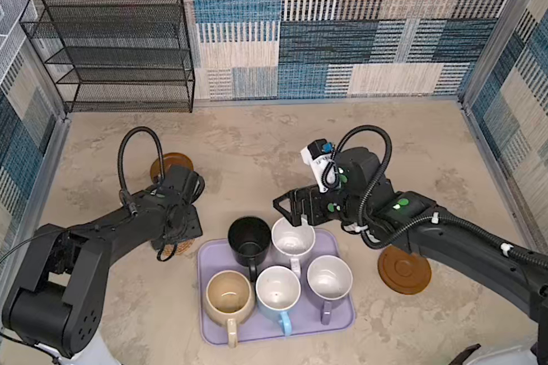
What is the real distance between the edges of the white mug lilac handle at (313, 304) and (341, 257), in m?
0.106
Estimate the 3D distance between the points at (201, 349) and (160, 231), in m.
0.292
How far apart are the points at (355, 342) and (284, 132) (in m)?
0.548
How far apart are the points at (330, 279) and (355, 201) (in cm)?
26.6
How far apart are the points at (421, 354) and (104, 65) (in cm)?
101.6
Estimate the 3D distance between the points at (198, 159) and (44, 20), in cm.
48.4
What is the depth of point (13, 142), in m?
1.028
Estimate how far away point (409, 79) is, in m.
1.221
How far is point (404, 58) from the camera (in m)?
1.171
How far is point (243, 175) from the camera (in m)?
1.072
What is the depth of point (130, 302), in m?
0.876
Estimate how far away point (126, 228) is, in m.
0.579
